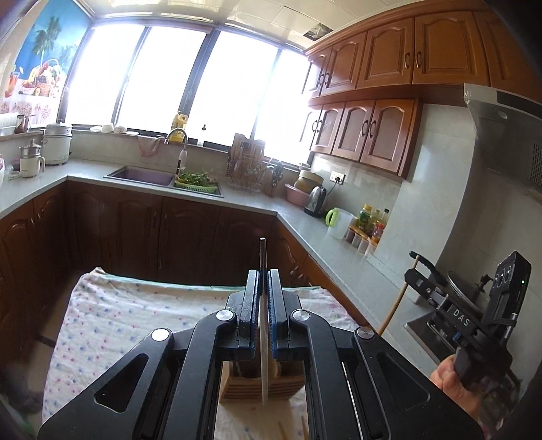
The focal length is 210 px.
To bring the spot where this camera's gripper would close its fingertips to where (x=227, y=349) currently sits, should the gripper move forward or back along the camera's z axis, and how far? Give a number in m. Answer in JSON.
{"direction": "back", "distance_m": 0.066}

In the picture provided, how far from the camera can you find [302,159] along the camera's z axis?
2.015 metres

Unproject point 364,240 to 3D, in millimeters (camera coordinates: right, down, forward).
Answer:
(564, 98, 1036)

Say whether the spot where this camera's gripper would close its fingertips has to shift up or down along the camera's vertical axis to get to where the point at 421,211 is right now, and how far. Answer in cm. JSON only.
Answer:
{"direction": "up", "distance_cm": 8.2}

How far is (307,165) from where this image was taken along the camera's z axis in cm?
192.4

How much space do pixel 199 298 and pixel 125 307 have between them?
197 millimetres

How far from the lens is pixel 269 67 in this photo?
158.8cm

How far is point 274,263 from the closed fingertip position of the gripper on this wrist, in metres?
1.130

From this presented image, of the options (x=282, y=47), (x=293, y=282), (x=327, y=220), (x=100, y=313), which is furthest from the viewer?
(x=282, y=47)

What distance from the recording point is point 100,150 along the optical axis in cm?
129.4

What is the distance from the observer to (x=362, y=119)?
1.045 metres

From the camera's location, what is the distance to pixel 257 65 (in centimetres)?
155.7

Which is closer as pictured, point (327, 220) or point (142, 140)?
point (327, 220)

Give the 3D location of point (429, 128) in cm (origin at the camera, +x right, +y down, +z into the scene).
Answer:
(78.1, -43.5, 66.0)

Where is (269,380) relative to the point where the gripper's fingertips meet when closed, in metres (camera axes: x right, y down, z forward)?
(0.013, 0.199, 0.112)

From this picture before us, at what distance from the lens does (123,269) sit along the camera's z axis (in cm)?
119.5

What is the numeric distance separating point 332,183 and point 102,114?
7.218 feet

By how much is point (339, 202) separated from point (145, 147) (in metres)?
1.602

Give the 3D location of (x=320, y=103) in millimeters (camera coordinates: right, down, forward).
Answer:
(481, -961, 1448)

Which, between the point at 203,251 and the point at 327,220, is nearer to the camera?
the point at 327,220

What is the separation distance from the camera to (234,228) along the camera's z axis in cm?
130.3

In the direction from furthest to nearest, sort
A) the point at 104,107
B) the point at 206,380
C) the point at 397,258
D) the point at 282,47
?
the point at 282,47
the point at 104,107
the point at 397,258
the point at 206,380

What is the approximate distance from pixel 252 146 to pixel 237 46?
3.524 feet

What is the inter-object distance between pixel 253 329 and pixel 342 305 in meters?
0.720

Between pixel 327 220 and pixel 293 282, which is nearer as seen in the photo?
pixel 293 282

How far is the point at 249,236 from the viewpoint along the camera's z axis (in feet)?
4.435

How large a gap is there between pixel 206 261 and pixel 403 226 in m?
1.179
